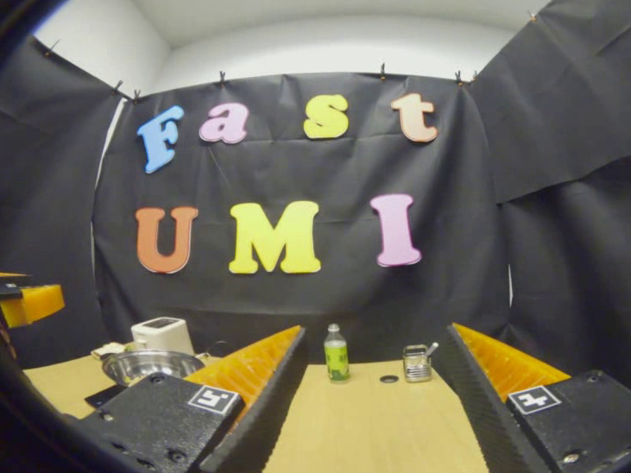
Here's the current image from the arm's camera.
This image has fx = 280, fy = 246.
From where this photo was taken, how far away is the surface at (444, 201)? Approximately 39.6 in
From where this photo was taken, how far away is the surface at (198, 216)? Approximately 41.1 in
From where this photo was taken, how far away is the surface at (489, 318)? Approximately 34.7 in
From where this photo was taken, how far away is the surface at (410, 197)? Approximately 39.7 in
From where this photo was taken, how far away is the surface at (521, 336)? Approximately 30.0 in
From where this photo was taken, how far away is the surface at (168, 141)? Approximately 42.8 in
